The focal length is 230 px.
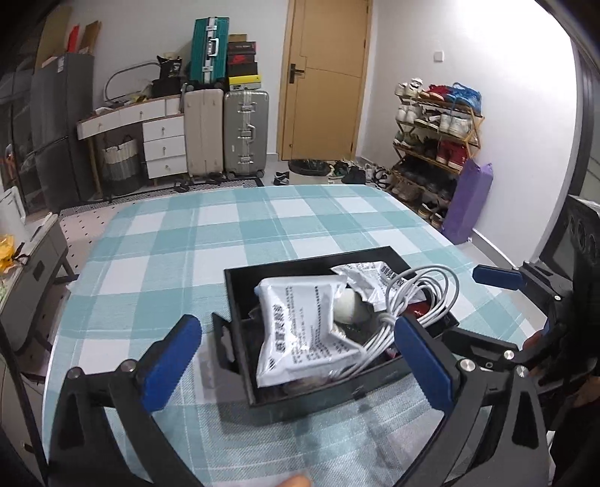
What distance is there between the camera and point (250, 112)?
149.6 centimetres

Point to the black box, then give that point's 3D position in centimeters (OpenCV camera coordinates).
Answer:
(240, 300), at (-5.6, 4.9, 21.2)

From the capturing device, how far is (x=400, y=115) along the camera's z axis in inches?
55.05

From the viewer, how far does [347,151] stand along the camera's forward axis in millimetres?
2489

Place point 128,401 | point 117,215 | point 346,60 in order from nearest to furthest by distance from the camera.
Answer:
1. point 128,401
2. point 117,215
3. point 346,60

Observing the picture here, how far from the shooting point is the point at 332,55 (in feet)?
5.657

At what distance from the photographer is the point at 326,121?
219.3 cm

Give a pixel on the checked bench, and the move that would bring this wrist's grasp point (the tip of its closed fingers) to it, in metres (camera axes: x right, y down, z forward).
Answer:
(188,240), offset (-0.179, -0.049, 0.212)

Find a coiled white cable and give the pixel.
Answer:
(416, 300)

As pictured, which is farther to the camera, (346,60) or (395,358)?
(346,60)

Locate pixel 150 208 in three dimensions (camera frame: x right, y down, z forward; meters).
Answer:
(-0.325, -0.089, 0.423)

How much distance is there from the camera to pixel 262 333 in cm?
20.9

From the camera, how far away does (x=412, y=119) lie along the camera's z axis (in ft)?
4.263

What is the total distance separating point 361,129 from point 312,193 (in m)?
2.303

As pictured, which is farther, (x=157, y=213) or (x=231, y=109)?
(x=231, y=109)

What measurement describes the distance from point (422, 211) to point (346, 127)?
4.597 ft

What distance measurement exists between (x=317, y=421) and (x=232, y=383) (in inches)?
3.22

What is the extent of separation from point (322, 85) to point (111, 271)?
2.446 metres

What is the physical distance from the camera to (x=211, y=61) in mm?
1185

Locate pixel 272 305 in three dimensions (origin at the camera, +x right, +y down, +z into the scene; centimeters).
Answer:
(-1.9, 4.0, 15.7)
